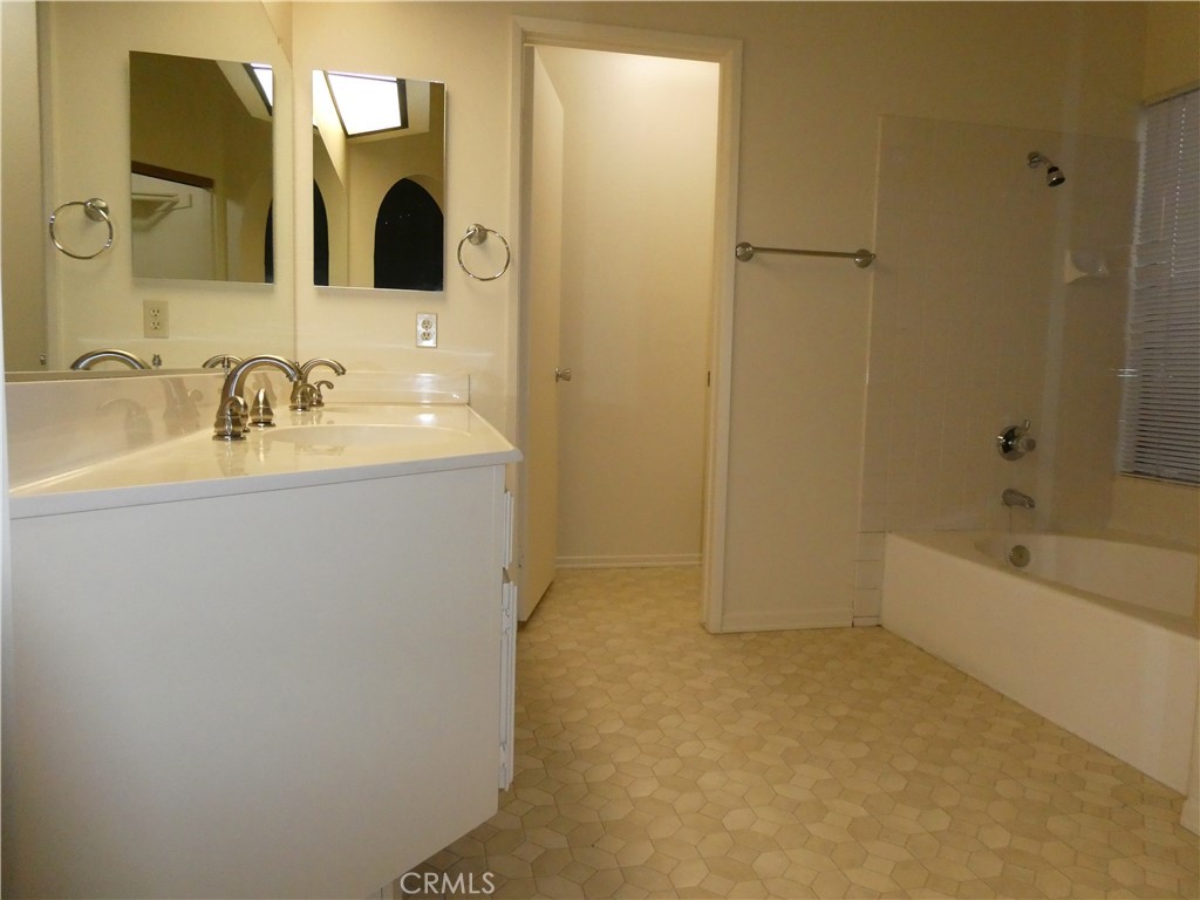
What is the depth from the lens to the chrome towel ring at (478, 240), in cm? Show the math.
Edges: (480, 223), (480, 282)
Actual size across the view: about 19.4 cm
Size in the image = 282 - 223 = 59 px
Focal length: about 830 px
Distance = focal length * actual size / size in the image = 830 * 19.4 / 59 = 272.9 cm
